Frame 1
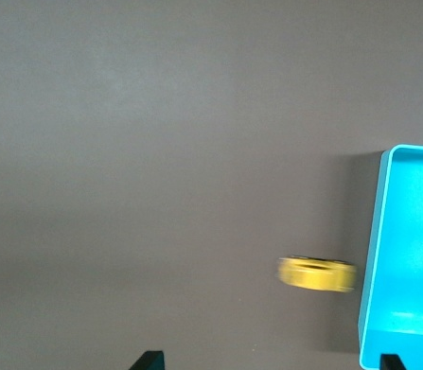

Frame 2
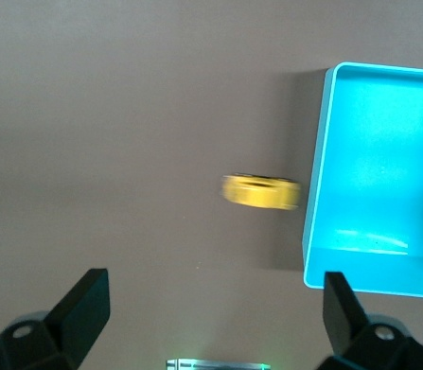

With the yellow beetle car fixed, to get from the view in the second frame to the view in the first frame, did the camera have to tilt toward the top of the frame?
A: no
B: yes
B
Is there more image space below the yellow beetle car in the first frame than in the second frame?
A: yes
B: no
B
